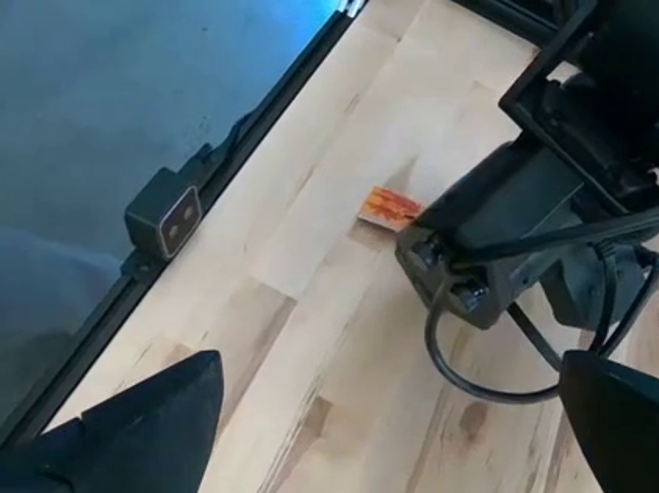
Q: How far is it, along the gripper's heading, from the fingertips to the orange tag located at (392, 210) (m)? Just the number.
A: 0.331
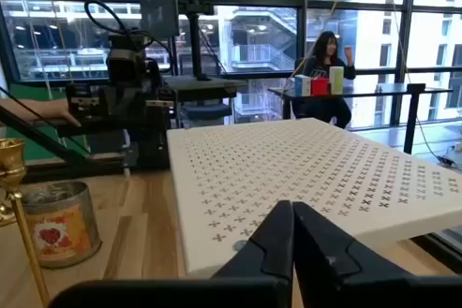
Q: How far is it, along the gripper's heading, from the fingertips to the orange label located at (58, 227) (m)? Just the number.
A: 0.217
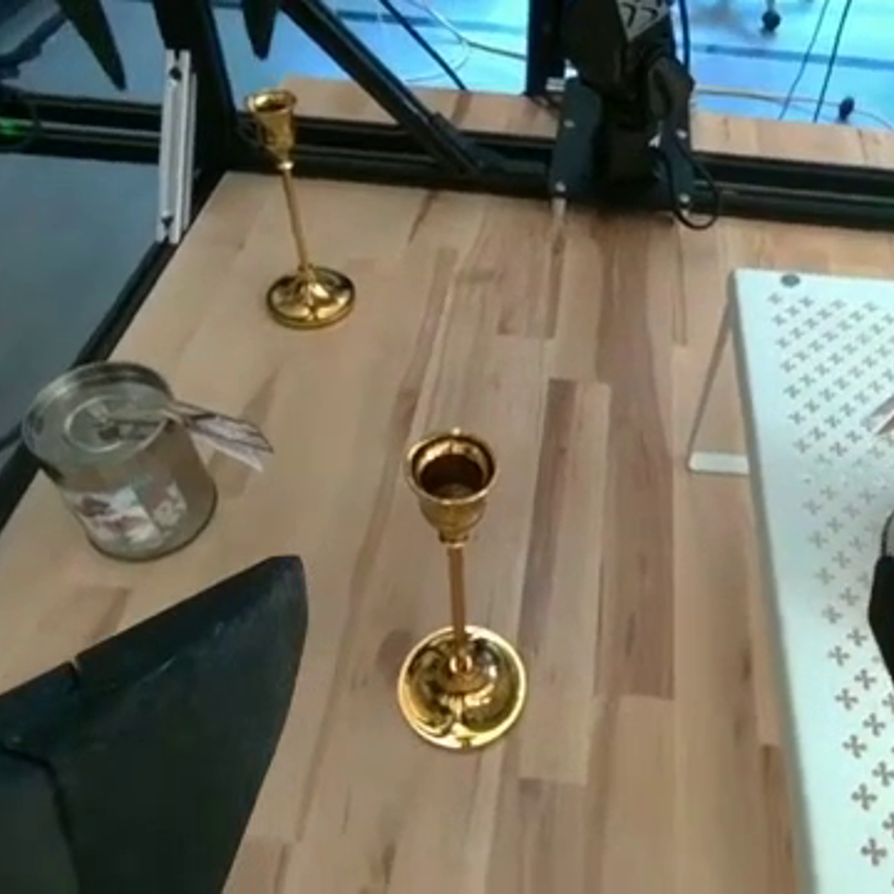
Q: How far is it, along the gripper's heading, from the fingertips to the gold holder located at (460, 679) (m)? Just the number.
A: 0.253
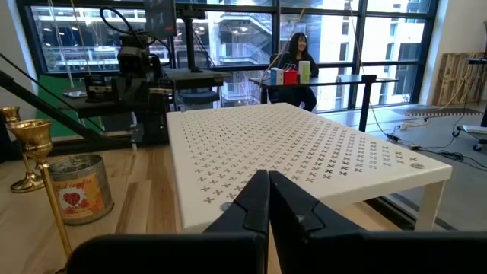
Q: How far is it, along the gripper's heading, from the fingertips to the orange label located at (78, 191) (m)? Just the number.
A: 0.217
